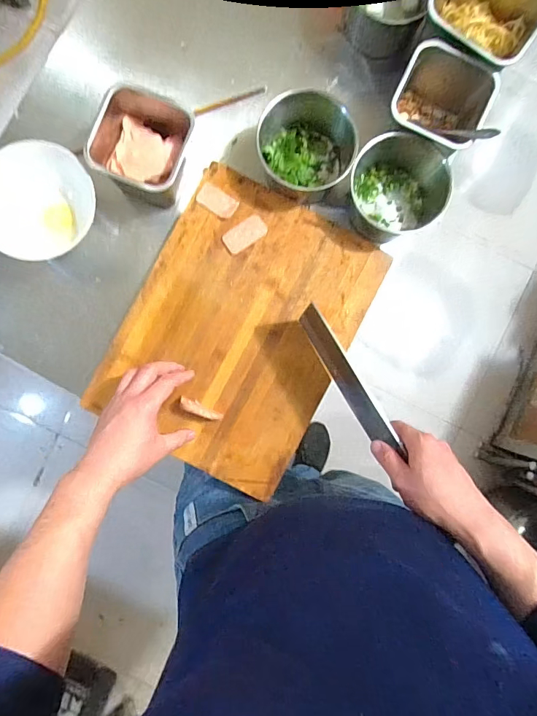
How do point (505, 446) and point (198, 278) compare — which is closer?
point (198, 278)

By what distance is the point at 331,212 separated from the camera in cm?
61.0

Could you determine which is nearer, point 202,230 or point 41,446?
point 202,230

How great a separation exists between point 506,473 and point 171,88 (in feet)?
4.641

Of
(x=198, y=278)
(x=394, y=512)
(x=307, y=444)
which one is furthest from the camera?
(x=307, y=444)

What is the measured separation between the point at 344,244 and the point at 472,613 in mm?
459

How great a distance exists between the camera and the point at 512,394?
4.831 ft

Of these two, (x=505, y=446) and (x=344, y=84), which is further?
(x=505, y=446)

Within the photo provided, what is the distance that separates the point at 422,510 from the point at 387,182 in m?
0.456

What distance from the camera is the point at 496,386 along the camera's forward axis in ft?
4.933

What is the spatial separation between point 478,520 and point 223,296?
0.411 metres

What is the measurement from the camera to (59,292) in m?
0.616

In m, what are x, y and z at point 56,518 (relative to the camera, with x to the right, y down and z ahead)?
(-0.209, 0.158, 0.414)

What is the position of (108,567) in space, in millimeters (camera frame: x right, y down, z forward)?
(-548, 717, 1437)

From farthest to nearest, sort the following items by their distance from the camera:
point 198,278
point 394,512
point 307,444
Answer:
point 307,444
point 198,278
point 394,512

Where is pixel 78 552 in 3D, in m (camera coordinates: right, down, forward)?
(-0.184, 0.188, 0.407)

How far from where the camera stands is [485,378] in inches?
59.56

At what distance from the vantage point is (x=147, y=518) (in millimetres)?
1449

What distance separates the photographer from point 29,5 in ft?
4.625

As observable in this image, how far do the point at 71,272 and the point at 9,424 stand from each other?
1.097 m

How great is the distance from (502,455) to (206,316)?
128.6cm

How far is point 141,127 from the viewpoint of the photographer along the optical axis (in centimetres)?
57.5

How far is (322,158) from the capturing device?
2.042ft
